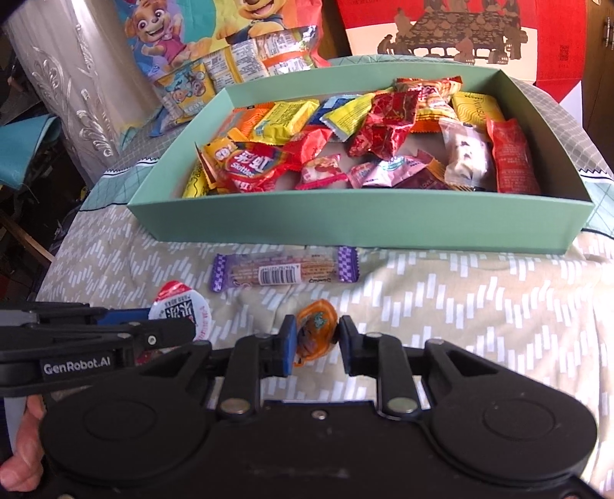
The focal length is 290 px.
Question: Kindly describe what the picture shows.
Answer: A black gripper holds a small, shiny orange item above a patterned cloth, with an open container of colourful wrapped sweets behind it.

Question: Tell me the distance from the viewpoint to point (163, 33). Measure in centimeters. Use a full sentence.
Answer: The depth of point (163, 33) is 32.3 centimeters.

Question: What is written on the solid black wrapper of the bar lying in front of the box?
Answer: The wrapper is partly clear with purple checked ends, not solid black.

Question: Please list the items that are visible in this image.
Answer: A box of wrapped sweets, a wrapped bar, a small orange item, a round red and white item, a patterned cloth and colourful packaging are visible.

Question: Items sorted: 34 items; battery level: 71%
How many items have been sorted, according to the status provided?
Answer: According to the status, 34 items have been sorted.

Question: Judging by depth only, is the orange jelly cup near (316, 332) nearer to the viewer than the purple snack bar near (285, 271)?
Answer: Yes.

